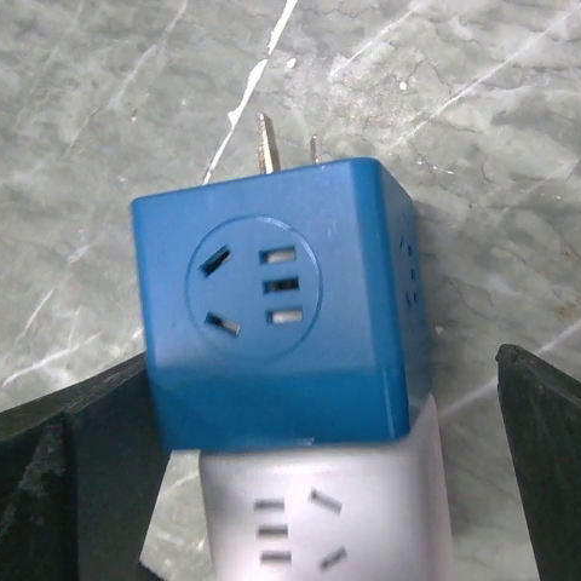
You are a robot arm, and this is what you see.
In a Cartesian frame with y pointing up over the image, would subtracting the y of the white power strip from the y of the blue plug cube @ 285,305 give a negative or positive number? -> positive
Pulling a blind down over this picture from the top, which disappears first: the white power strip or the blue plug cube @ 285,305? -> the blue plug cube
